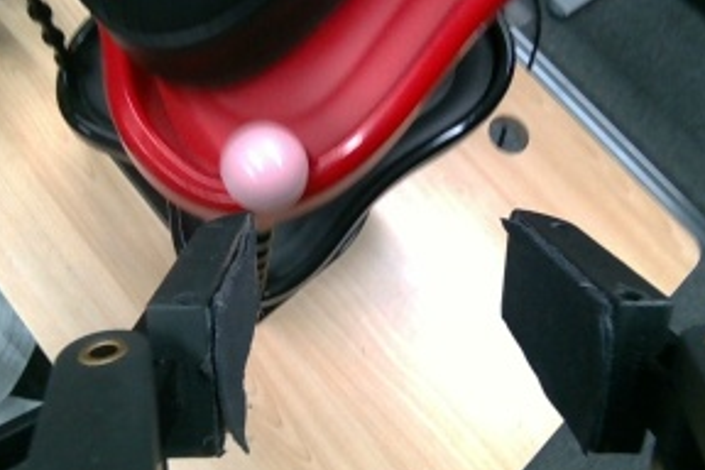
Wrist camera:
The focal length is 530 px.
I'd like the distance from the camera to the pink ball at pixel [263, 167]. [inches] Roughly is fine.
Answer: 8 inches
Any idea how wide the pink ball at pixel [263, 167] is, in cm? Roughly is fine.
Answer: 3 centimetres
